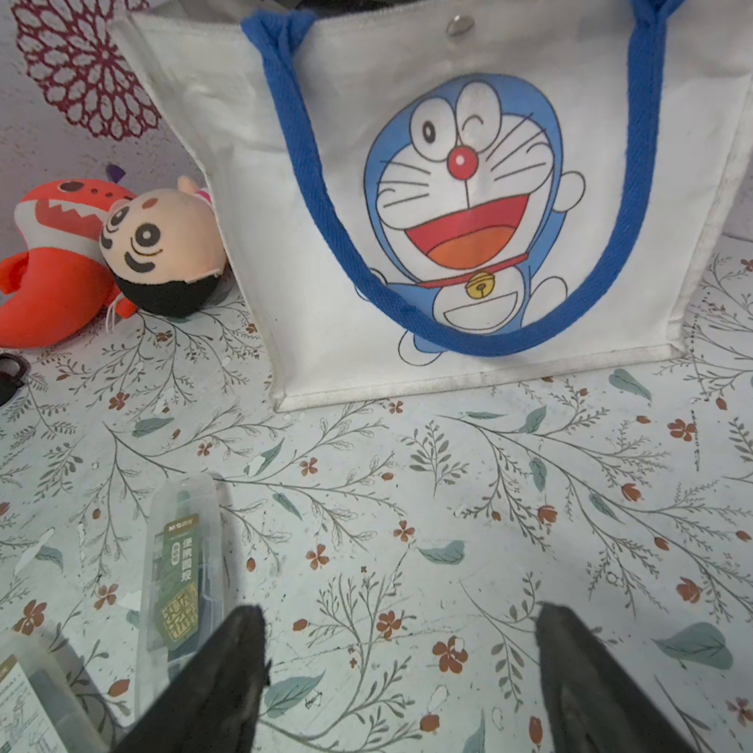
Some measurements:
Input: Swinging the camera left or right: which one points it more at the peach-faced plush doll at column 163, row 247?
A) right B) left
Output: B)
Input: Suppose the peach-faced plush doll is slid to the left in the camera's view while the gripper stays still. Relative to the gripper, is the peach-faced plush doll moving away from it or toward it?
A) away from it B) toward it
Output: A)
